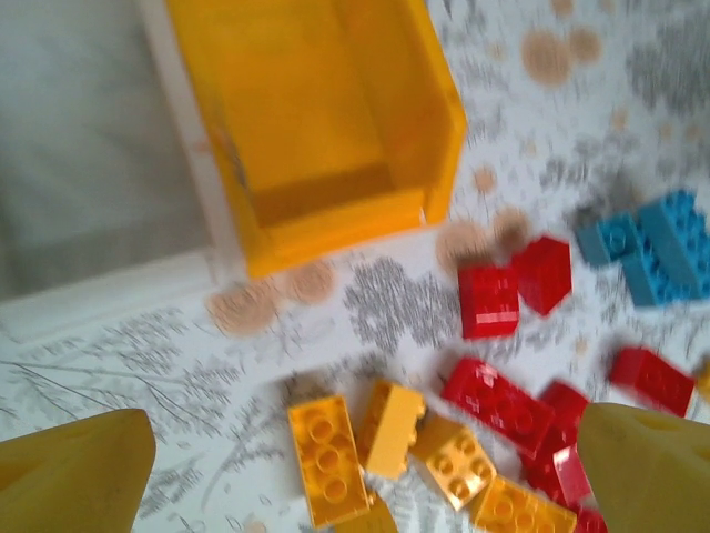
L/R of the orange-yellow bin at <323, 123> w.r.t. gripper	left
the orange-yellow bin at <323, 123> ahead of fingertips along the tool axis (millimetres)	220
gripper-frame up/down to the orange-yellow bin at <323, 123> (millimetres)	up by 34
